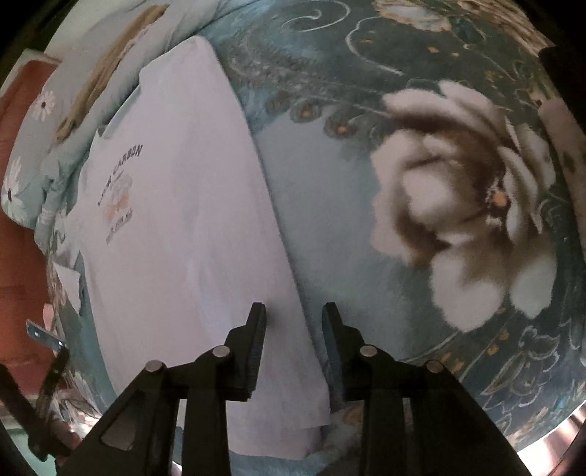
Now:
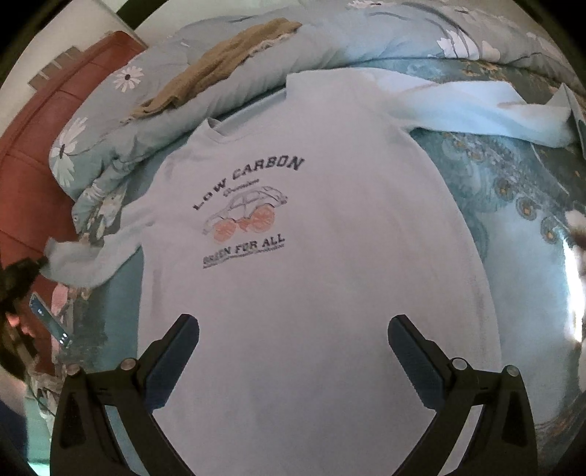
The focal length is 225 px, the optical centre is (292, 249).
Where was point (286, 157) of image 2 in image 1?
[135, 147]
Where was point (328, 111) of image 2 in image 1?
[161, 94]
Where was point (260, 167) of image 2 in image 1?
[124, 159]
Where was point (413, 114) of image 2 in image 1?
[214, 69]
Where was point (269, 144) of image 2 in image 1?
[128, 138]
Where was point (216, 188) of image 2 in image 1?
[107, 184]
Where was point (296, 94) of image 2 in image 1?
[144, 86]
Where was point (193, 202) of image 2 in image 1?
[97, 200]
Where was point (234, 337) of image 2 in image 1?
[124, 285]
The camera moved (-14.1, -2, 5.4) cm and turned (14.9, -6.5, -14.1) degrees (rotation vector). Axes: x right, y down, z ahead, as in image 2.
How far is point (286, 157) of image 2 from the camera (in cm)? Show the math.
Match in image 1: (135, 147)
Lens distortion: too large to triangulate
Depth by eye: about 21.6 cm
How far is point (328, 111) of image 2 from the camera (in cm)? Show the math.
Match in image 1: (161, 94)
Lens distortion: too large to triangulate
Depth by eye: about 22.0 cm
